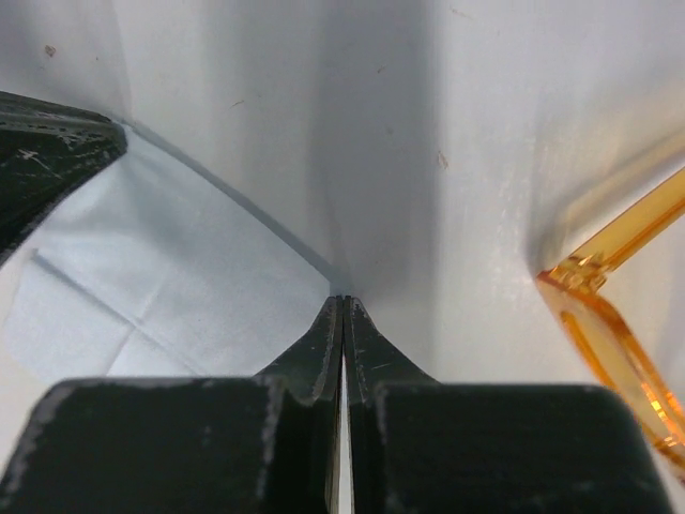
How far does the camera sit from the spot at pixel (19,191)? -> Approximately 0.124 m.
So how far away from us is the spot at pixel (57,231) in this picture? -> That's 0.170 m.
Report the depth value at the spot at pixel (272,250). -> 0.152 m from the camera.
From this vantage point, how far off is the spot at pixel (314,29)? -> Approximately 0.129 m.
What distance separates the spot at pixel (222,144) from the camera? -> It's roughly 0.145 m from the lens.
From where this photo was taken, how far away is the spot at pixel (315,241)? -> 0.148 m, roughly.
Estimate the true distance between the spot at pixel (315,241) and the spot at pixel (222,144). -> About 0.047 m, straight-line.
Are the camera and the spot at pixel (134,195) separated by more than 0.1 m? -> yes
